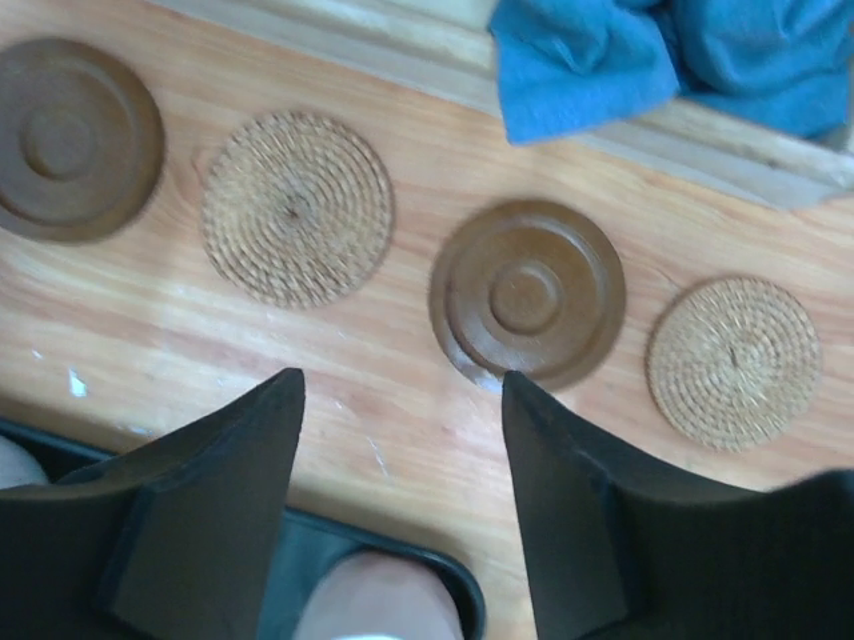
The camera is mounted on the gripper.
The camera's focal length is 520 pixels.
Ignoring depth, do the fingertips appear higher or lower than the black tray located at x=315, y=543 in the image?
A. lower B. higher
B.

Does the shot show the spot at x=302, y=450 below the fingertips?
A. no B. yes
B.

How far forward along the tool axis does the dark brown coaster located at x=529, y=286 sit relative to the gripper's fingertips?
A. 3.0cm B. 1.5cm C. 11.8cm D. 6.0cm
C.

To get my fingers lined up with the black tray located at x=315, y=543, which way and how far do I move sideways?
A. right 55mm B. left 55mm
B.

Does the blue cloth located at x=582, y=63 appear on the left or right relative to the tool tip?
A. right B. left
A.

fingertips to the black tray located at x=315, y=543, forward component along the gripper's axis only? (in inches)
0.4in.

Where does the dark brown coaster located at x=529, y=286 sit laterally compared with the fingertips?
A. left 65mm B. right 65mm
B.

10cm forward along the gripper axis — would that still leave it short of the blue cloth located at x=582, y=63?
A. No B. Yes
B.

